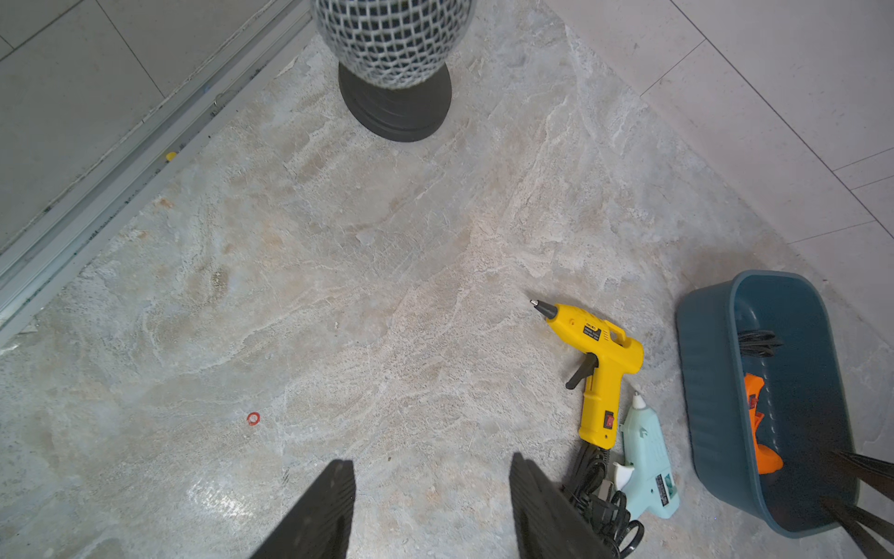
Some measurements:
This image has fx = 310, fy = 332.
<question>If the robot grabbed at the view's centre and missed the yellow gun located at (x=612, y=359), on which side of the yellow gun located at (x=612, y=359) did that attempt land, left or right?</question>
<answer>Left</answer>
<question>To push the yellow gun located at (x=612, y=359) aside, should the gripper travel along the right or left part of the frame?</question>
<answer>Right</answer>
